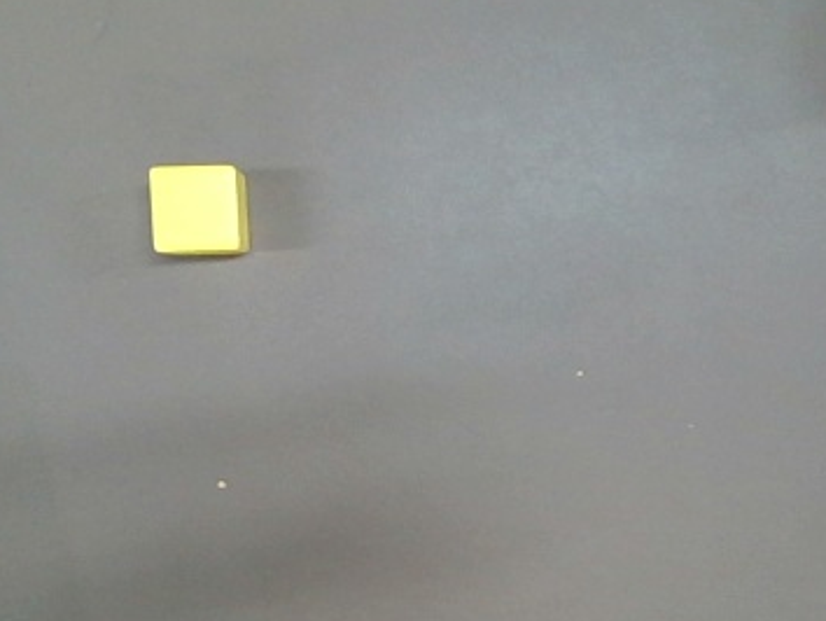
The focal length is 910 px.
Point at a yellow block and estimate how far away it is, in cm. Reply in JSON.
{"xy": [199, 204], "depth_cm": 52.4}
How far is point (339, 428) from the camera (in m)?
0.592
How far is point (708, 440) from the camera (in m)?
0.597
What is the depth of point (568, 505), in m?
0.601
